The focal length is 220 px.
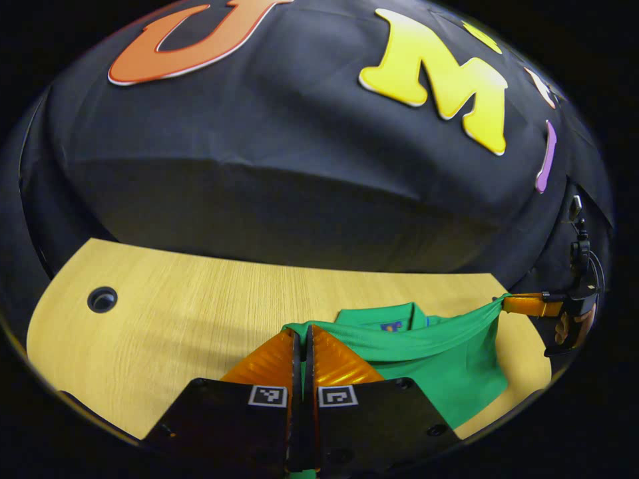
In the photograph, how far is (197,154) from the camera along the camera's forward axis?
0.212 meters

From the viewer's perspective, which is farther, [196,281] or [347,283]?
[347,283]

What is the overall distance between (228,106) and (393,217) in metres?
0.293

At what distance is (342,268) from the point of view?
0.370 metres

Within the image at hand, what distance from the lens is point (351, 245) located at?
1.118ft

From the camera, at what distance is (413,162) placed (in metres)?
0.268

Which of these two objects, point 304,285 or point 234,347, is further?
point 304,285

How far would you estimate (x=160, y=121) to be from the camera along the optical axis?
17.3 cm

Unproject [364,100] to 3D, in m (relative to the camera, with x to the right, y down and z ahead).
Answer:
(0.061, -0.202, 0.214)

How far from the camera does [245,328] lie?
8.56 inches

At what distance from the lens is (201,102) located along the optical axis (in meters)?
0.178

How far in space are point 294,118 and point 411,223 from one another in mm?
254

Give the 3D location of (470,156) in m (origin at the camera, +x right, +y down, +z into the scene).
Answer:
(0.266, -0.165, 0.274)

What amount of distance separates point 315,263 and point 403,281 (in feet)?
0.584

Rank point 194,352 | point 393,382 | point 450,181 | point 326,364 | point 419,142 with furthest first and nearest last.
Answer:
point 450,181 → point 419,142 → point 194,352 → point 326,364 → point 393,382

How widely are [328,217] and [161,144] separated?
0.857 feet

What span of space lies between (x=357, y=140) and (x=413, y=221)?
0.177m

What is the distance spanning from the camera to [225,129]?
0.676ft

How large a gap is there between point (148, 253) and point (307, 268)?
0.277m

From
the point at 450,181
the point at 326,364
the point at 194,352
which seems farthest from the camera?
the point at 450,181

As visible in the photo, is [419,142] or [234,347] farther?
[419,142]

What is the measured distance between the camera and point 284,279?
318 millimetres

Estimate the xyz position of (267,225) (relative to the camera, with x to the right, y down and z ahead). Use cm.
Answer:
(-7.3, -2.2, 29.2)
